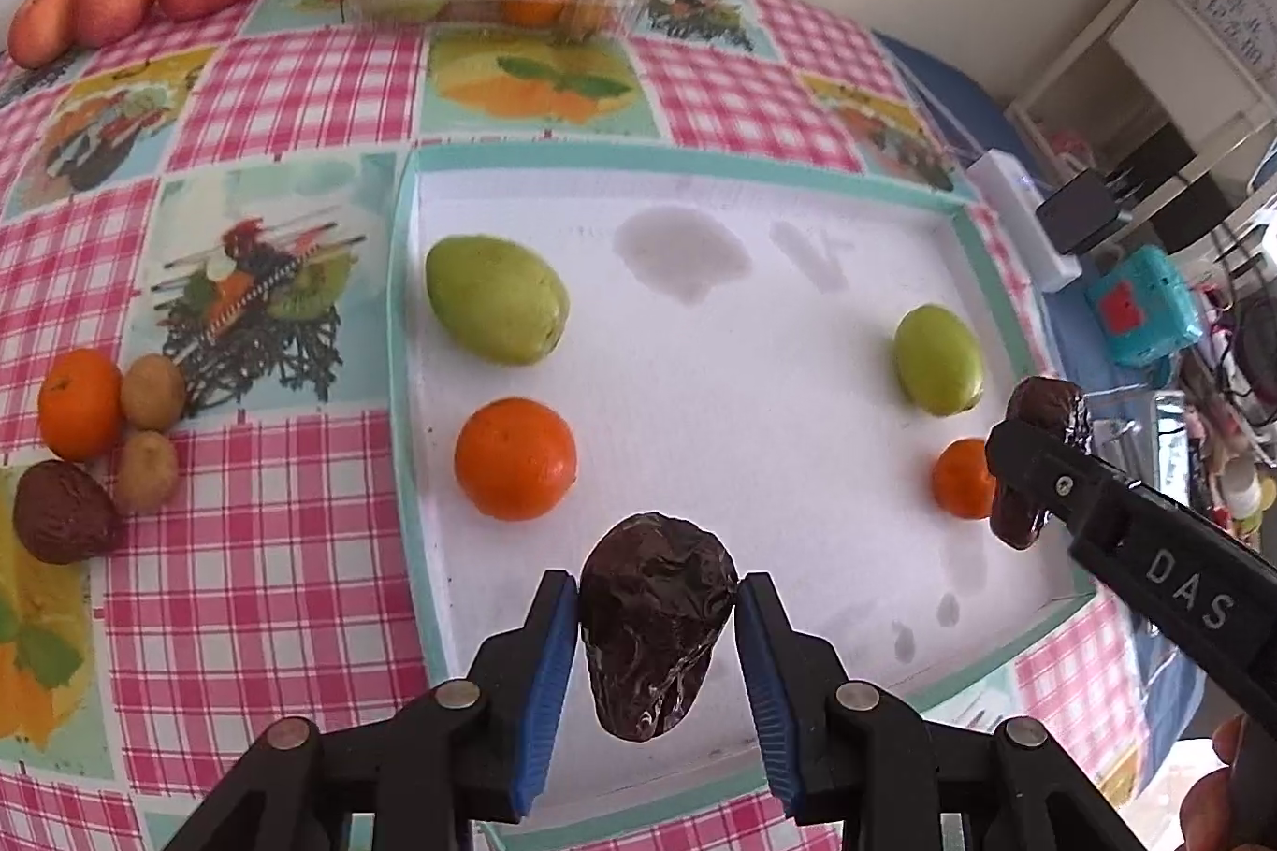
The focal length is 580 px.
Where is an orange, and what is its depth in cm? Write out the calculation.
Pixel: (517, 454)
Edge pixels: (515, 397), (515, 520)
Apparent size = 520 - 397 = 123 px
True size ≈ 3.4 cm
Depth = focal length · true size / apparent size = 580 · 3.4 / 123 = 16.0 cm
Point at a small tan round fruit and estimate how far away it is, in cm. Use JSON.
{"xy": [159, 395], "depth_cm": 13.3}
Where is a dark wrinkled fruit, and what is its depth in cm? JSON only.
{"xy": [658, 593], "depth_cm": 11.3}
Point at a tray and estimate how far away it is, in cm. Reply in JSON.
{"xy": [751, 411], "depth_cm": 21.4}
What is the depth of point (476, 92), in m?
0.228
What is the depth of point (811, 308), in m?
0.243
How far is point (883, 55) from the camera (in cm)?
39.1
